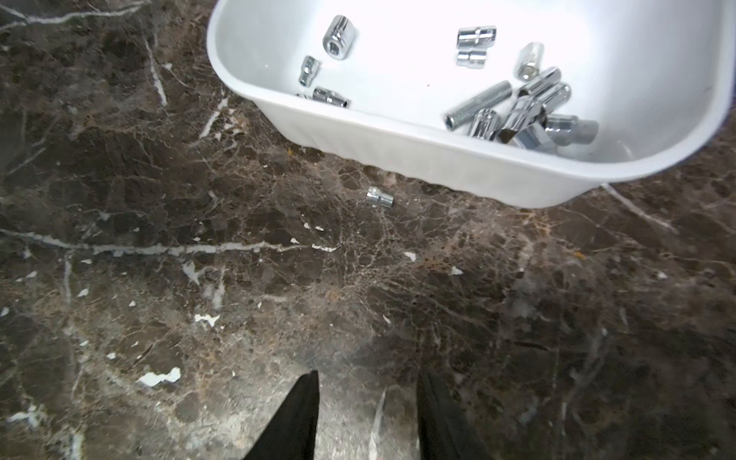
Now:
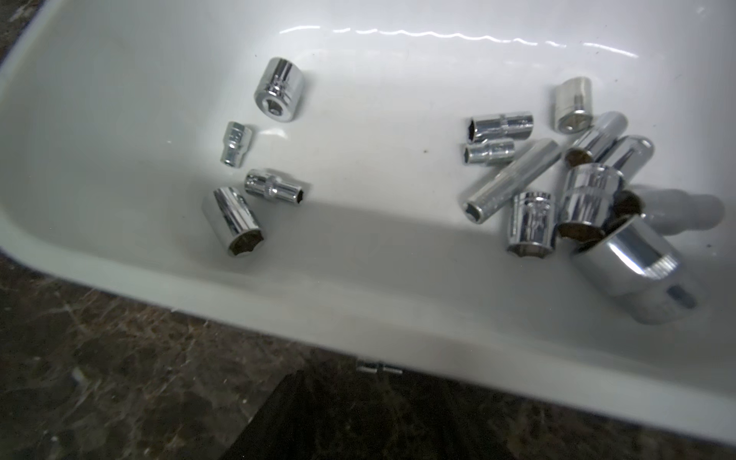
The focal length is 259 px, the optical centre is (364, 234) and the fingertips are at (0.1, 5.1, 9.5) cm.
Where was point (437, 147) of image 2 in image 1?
[435, 81]
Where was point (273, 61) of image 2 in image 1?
[337, 17]
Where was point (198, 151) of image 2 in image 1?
[285, 74]
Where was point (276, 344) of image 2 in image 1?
[322, 188]
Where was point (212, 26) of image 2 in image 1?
out of view
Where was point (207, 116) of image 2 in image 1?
[292, 52]
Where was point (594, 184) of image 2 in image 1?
[526, 108]
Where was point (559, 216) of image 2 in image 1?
[500, 126]
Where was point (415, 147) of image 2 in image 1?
[421, 83]
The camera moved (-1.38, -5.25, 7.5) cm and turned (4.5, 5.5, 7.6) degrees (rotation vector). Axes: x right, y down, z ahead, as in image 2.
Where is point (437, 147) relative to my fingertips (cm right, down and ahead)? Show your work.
Same point in image 1: (435, 81)
Lens distortion: small
Without the rotation = (435, 81) rotated by (-4.5, -5.5, -7.6) degrees = (388, 104)
Parallax in x = 388 - 437 = -49 px
Pixels from centre = 388 - 364 = 24 px
Depth = (focal length × move right - pixels from centre × move ahead) / parallax = (259 × (-1.38) - 24 × 7.5) / (-49) = (-357.42 - 180) / (-49) = -537.42 / (-49) = 11.0 cm
Right of the camera ≈ 3.1 cm
Down from the camera ≈ -3.5 cm
Offset = (right, down, depth) - fingertips = (3.1, -3.5, 11.0) - (0.1, 5.1, 9.5) = (3.0, -8.6, 1.5) cm
Between the fingers? no
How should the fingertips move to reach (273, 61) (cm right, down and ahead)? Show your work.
Same point in image 1: (337, 17)
Lens distortion: small, but non-square pixels can throw off triangulation
Depth ≈ 12.7 cm
Right of the camera ≈ -4.4 cm
Down from the camera ≈ -8.0 cm
Offset = (right, down, depth) - fingertips = (-4.4, -8.0, 12.7) - (0.1, 5.1, 9.5) = (-4.5, -13.1, 3.2) cm
Between the fingers? no
